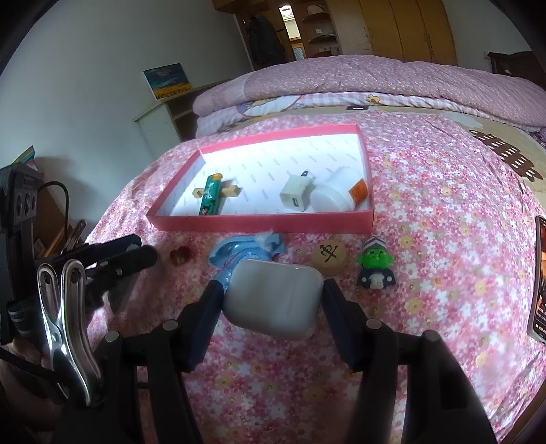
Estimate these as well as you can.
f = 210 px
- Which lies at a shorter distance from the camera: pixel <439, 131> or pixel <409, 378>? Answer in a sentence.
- Pixel <409, 378> is the nearer one.
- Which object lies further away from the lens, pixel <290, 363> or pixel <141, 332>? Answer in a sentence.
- I think pixel <141, 332>.
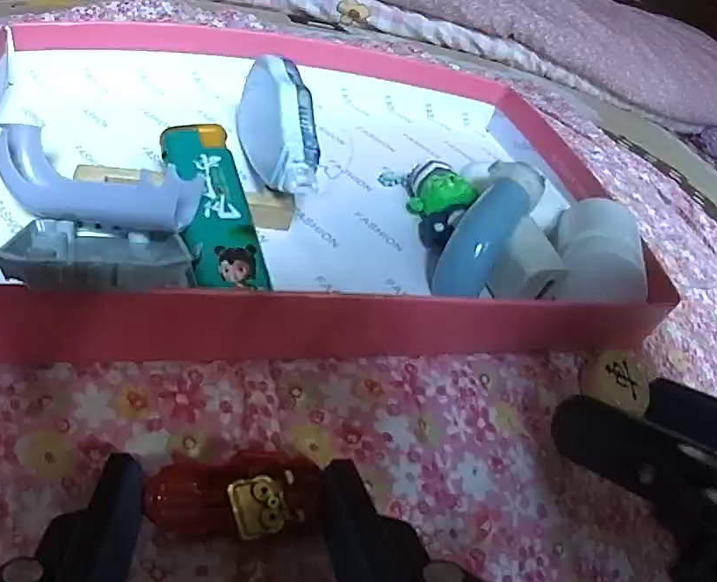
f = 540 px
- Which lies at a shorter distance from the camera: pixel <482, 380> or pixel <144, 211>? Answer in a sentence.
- Pixel <144, 211> is the nearer one.
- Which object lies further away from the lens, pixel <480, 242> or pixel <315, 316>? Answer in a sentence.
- I think pixel <480, 242>.
